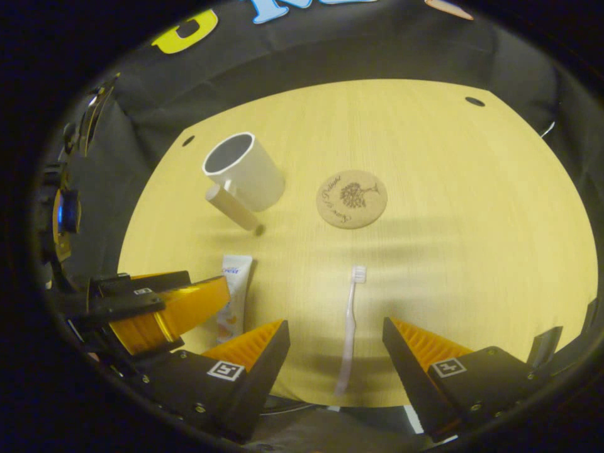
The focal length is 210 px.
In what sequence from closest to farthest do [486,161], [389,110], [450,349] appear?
[450,349] → [486,161] → [389,110]

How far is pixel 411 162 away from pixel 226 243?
277 millimetres

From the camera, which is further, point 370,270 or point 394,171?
point 394,171

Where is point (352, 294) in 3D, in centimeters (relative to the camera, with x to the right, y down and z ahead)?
(4.7, 7.5, 18.1)

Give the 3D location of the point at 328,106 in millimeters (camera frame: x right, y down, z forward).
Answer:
(43, -288, 351)

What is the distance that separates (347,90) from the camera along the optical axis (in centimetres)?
37.2

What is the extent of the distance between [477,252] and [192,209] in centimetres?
42.2

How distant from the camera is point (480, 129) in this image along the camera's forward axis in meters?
0.211

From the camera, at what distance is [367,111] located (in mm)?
306

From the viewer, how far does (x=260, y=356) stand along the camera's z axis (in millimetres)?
90

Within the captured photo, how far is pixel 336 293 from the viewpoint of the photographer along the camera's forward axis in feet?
0.618

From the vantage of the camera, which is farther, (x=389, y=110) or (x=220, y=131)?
(x=220, y=131)

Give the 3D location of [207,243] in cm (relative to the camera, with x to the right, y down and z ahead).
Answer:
(-14.0, 2.7, 27.2)

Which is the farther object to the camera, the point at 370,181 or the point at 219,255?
the point at 219,255

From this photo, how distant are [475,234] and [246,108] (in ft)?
2.045

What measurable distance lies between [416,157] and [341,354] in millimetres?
288

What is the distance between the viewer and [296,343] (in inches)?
6.97

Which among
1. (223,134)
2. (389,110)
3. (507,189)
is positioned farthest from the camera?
(223,134)

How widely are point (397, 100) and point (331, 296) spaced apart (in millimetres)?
427

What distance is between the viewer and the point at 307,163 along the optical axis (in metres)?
0.279

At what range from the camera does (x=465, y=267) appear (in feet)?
0.497

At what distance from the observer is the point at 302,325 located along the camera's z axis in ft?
0.604

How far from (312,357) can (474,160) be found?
0.355 metres
